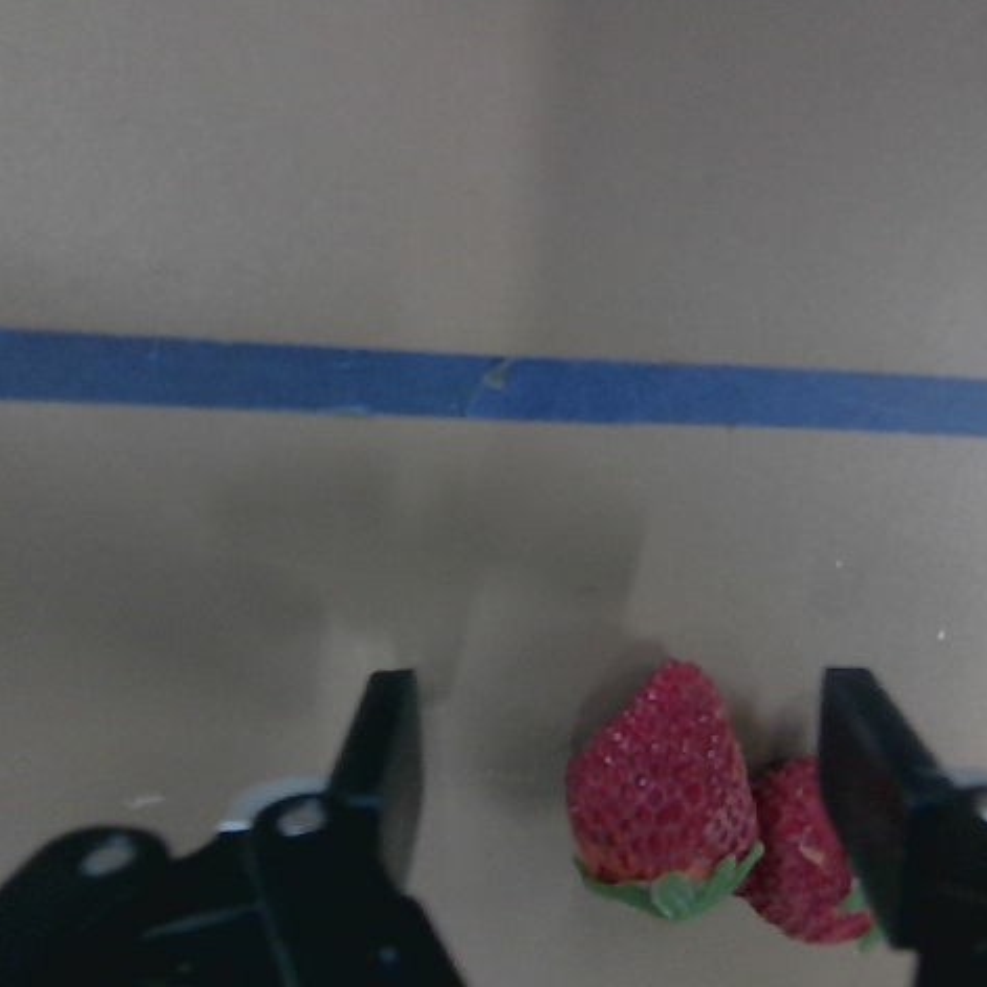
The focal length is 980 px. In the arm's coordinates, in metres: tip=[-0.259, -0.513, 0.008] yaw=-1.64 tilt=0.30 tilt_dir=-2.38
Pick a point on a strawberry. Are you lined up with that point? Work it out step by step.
Strawberry: at (663, 814)
Going straight down, the gripper lands at: (621, 718)
Gap right in the image ≈ 0.004 m
Gap up in the image ≈ -0.009 m
Image right, in the arm's axes = (cos(yaw), sin(yaw)) = (cos(-1.64), sin(-1.64)) = (-0.069, -0.998)
Image up, in the arm's axes = (-sin(yaw), cos(yaw)) = (0.998, -0.069)
Move = gap right × image right + gap up × image up = 0.004 × (-0.069, -0.998) + (-0.009) × (0.998, -0.069) = (-0.009, -0.003) m
Target = tip + move = (-0.259, -0.513) + (-0.009, -0.003) = (-0.268, -0.516) m
Distance to move = √((-0.009)² + (-0.003)²) = 0.009 m
Lined up (within 0.02 m)? 0.009 < 0.02, so yes
